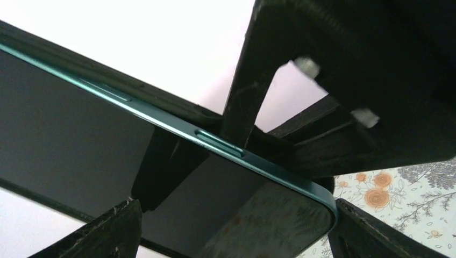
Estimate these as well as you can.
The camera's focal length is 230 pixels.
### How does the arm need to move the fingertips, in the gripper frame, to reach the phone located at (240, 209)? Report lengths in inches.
0.1 inches to the right, 0.2 inches up and 0.1 inches back.

